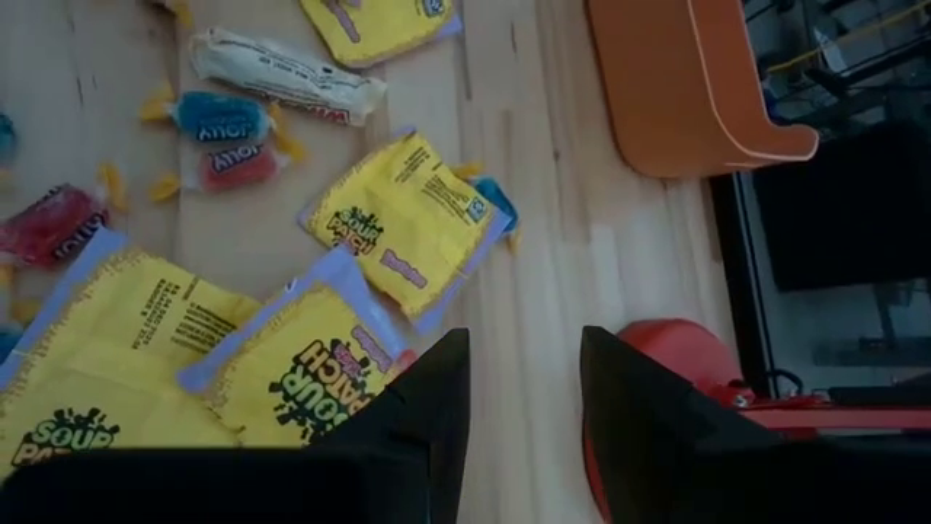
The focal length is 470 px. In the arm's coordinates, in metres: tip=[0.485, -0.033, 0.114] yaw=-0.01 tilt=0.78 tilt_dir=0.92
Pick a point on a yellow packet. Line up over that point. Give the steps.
Yellow packet: pixel (418, 224)
Spot straight below the gripper: (363, 359)
Offset right in the image ≈ 0.023 m
Offset up in the image ≈ 0.064 m
Image right, in the arm's axes = (cos(yaw), sin(yaw)) = (cos(-0.01), sin(-0.01)) = (1.000, -0.010)
Image up, in the arm's axes = (-sin(yaw), cos(yaw)) = (0.010, 1.000)
Move = offset right · image right + offset up · image up = 0.023 · (1.000, -0.010) + 0.064 · (0.010, 1.000) = (0.024, 0.064) m
New position = tip + move = (0.485, -0.033) + (0.024, 0.064) = (0.509, 0.031) m
Length of the move = √(0.024² + 0.064²) = 0.068 m
Lined up before moving (within 0.02 m)? 0.068 ≥ 0.02, so no
